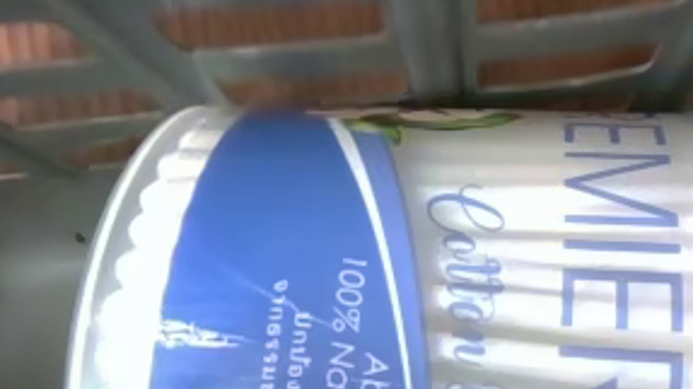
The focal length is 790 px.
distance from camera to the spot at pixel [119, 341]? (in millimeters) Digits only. 77
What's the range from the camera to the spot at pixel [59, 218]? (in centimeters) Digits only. 16.4
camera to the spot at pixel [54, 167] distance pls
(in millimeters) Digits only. 148
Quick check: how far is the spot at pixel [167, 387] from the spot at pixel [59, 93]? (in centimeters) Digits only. 5.4
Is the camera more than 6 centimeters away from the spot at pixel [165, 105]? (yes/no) yes
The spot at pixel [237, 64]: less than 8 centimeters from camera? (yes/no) no
